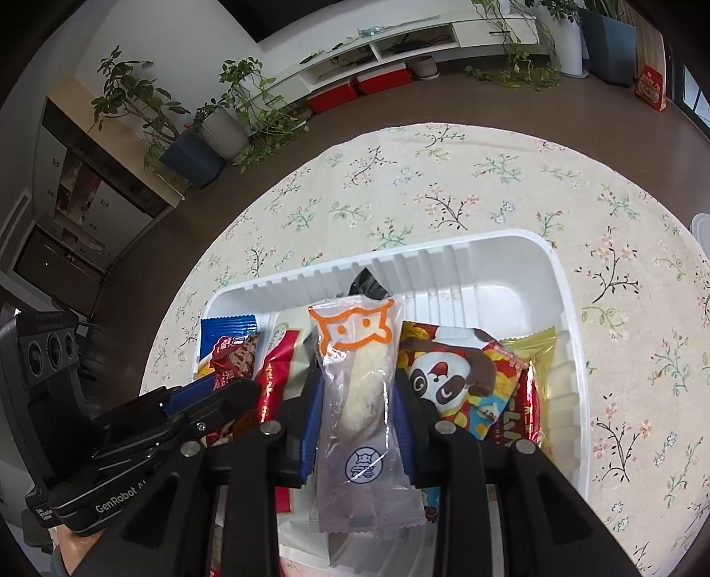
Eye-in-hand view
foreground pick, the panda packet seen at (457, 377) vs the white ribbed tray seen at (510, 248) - the panda packet
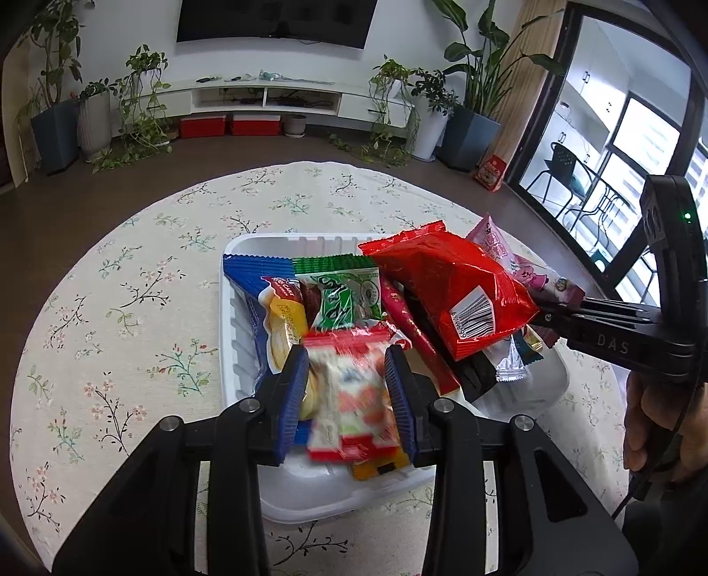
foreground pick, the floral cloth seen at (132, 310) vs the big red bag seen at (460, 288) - the big red bag
